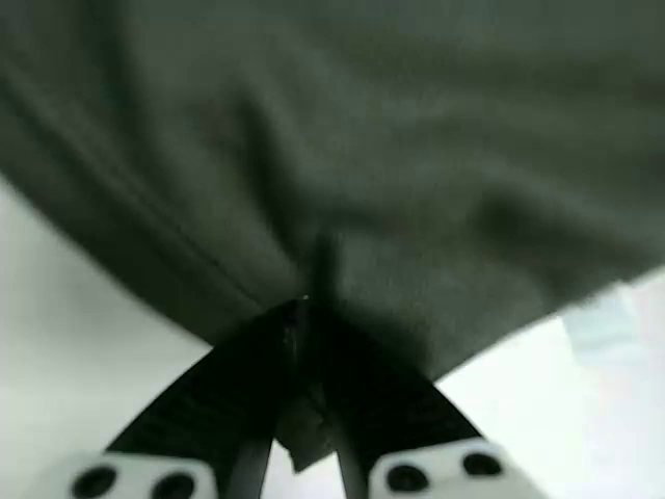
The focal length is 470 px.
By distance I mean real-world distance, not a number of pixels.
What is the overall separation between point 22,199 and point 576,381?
0.540 ft

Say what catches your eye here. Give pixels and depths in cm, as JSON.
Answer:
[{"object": "small white tag", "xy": [597, 333], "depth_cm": 14.0}]

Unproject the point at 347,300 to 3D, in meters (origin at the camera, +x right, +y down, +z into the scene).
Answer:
(0.004, 0.014, 0.129)

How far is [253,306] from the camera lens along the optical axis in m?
0.13

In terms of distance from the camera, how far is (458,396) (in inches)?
5.86

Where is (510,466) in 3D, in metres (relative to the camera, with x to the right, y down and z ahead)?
(0.028, 0.034, 0.074)

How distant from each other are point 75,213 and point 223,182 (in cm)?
3.7

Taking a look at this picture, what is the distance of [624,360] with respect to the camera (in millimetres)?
146

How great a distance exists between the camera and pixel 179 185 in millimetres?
119

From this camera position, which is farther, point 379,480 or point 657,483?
point 657,483

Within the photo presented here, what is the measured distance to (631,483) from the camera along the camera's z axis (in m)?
0.18

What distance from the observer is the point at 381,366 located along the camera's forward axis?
102mm

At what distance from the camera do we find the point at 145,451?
7.8 centimetres

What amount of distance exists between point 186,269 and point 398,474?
0.08 meters

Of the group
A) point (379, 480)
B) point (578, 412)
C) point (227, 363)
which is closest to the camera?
point (379, 480)

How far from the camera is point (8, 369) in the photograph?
133 mm

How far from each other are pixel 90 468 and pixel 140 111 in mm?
78

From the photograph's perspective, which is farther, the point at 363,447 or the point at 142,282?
the point at 142,282
